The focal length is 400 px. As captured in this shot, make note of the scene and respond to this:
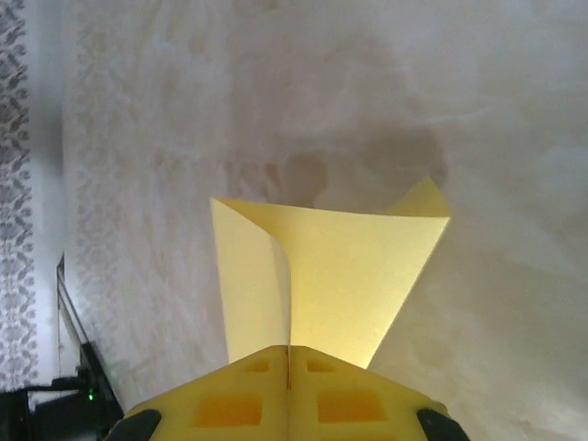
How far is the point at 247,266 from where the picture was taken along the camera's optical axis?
0.139 m

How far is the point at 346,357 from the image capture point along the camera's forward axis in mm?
133

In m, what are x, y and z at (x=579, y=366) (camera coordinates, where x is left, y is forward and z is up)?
(-0.063, 0.090, -0.032)

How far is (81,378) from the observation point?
0.456 meters

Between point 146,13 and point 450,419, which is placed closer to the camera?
point 450,419

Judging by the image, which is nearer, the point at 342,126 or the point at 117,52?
the point at 342,126

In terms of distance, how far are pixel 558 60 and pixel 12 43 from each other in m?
0.670

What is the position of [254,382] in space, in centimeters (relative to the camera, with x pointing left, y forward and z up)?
(0.7, 7.3, -2.9)

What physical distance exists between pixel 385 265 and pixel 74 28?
49.8 centimetres

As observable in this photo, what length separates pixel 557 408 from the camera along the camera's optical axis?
0.094 m

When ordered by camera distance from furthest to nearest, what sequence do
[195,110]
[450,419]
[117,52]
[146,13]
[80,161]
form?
[80,161] > [117,52] > [146,13] > [195,110] > [450,419]

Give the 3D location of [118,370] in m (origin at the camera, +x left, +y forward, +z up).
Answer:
(0.173, 0.391, -0.148)

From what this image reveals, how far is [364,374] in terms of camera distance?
7.6 centimetres

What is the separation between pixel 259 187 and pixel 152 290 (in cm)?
16.5

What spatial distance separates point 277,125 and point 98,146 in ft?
0.992

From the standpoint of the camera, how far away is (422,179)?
0.383 feet

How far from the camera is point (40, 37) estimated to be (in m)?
0.555

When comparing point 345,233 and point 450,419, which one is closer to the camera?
point 450,419

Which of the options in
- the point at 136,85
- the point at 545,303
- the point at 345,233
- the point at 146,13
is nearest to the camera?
the point at 545,303

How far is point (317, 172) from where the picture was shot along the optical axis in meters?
0.151

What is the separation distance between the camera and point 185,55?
0.232 m

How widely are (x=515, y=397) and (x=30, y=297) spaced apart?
0.737 meters

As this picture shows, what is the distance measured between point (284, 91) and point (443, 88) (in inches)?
2.82
